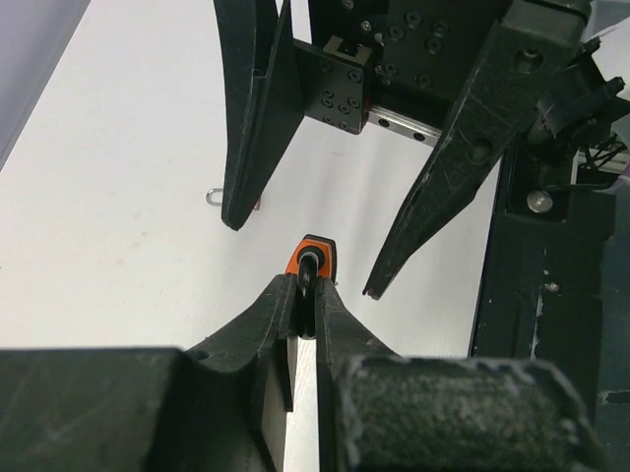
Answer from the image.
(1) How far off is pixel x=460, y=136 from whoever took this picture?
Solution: 13.9 cm
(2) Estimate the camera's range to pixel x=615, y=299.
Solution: 44.7 cm
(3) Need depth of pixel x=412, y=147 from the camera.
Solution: 52.0 cm
